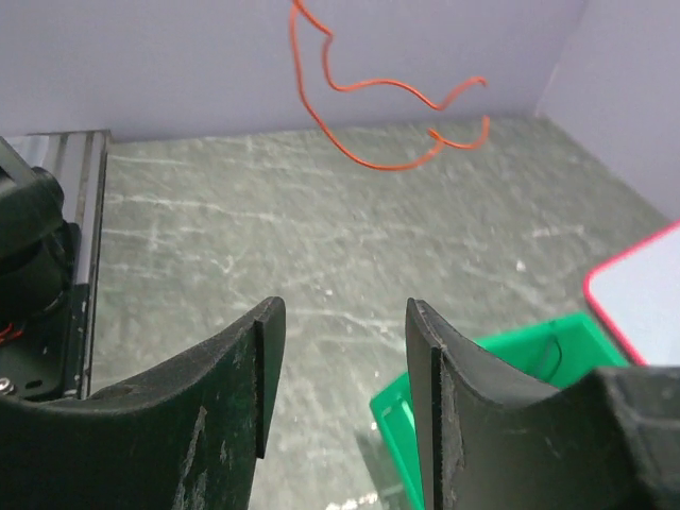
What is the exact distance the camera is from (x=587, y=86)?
0.714 metres

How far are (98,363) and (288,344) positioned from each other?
155mm

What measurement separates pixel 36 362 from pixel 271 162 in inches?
13.91

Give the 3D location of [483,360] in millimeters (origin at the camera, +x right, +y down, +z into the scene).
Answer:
(28, 21, 89)

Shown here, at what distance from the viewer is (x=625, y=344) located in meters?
0.418

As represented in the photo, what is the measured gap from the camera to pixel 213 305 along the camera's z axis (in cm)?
43.7

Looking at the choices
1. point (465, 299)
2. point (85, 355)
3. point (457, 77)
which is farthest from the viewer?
point (457, 77)

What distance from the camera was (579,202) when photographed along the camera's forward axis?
615 millimetres

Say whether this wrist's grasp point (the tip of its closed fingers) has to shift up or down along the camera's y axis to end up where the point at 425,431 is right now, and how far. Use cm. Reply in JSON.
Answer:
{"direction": "down", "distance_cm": 2.1}

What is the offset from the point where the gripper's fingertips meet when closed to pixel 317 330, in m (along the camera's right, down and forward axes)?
(-0.022, 0.052, 0.275)

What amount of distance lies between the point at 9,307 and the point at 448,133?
0.604 metres

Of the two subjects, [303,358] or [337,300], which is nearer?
[303,358]

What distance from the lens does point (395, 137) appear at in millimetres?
693

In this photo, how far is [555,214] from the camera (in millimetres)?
590

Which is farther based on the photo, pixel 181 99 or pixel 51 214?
pixel 181 99

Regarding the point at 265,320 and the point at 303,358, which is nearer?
the point at 265,320

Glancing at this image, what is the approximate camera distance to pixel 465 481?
0.065 m

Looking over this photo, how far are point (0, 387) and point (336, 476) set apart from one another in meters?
0.254

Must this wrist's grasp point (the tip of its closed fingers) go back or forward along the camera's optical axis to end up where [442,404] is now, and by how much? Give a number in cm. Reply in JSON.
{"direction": "back", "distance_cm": 6.8}

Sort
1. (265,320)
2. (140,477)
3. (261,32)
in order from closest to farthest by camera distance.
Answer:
1. (140,477)
2. (265,320)
3. (261,32)

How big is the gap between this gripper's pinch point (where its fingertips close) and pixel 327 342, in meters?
0.274

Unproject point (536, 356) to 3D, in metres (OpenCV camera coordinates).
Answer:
(0.157, 0.081, 0.361)

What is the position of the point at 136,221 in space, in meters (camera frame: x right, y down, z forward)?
(-0.221, -0.036, 0.512)

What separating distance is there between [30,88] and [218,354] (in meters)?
0.622

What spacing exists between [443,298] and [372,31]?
39.5 cm

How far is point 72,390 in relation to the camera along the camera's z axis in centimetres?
36.2

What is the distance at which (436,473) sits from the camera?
0.293ft
